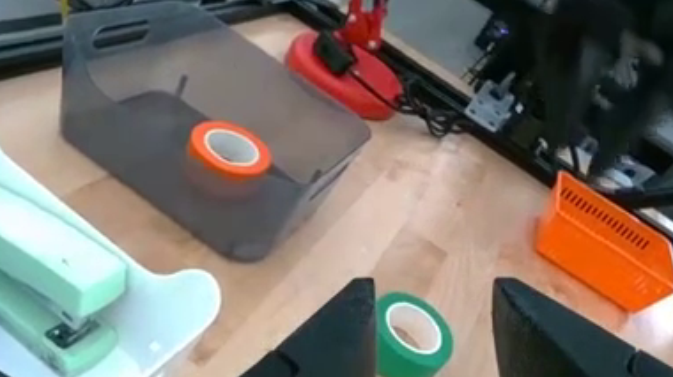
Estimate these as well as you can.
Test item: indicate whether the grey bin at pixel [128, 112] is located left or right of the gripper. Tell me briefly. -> Left, that's it.
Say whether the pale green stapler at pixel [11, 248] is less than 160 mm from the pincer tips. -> no
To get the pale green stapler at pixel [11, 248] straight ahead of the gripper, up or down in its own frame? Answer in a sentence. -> You'd move down.
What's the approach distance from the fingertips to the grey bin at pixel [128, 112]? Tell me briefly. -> Roughly 263 mm.
